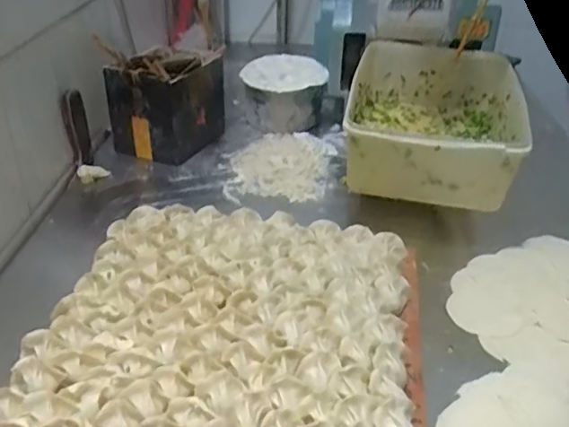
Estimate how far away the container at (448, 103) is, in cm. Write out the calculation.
Edges: (343, 126), (530, 126)
Real span ≈ 25.4 cm
Span in the image = 530 - 343 = 187 px
Focal length ≈ 580 px
Distance = focal length × real span / span in the image = 580 × 25.4 / 187 = 78.8 cm
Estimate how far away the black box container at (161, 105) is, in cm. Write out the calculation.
Edges: (107, 106), (224, 106)
Real span ≈ 18.2 cm
Span in the image = 224 - 107 = 117 px
Distance = focal length × real span / span in the image = 580 × 18.2 / 117 = 90.2 cm
